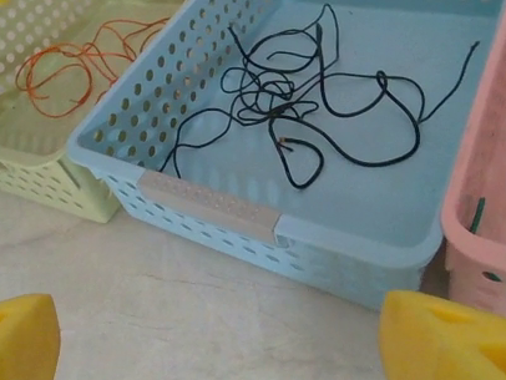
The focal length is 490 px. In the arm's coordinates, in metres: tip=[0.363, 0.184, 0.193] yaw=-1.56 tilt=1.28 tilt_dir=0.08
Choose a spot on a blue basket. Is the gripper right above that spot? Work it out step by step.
Blue basket: pixel (216, 207)
Spot straight below the gripper: below the image
Offset right in the image ≈ -0.023 m
Offset up in the image ≈ 0.101 m
Image right, in the arm's axes = (cos(yaw), sin(yaw)) = (cos(-1.56), sin(-1.56)) = (0.011, -1.000)
Image up, in the arm's axes = (-sin(yaw), cos(yaw)) = (1.000, 0.011)
Move = offset right * image right + offset up * image up = -0.023 * (0.011, -1.000) + 0.101 * (1.000, 0.011) = (0.101, 0.024) m
Target = tip + move = (0.363, 0.184) + (0.101, 0.024) = (0.464, 0.208) m
Length of the move = sqrt(0.101^2 + 0.024^2) = 0.104 m
Lined up (within 0.02 m)? 0.104 >= 0.02, so no
